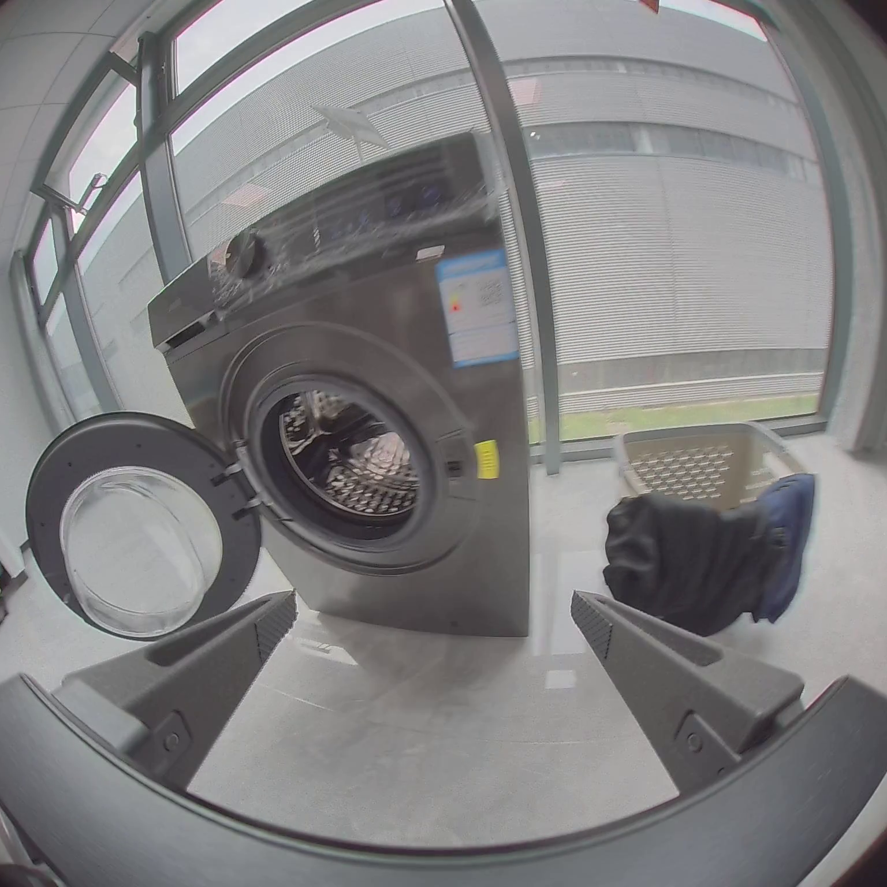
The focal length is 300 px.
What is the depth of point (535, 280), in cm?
76.7
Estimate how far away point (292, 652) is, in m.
0.639
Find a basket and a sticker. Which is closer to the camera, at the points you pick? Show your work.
Basket: pixel (673, 463), depth ~ 55.9 cm
Sticker: pixel (477, 297), depth ~ 27.5 cm
Depths: 27.5 < 55.9
Answer: sticker
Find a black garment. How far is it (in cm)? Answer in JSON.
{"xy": [692, 565], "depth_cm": 34.3}
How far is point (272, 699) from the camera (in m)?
0.522
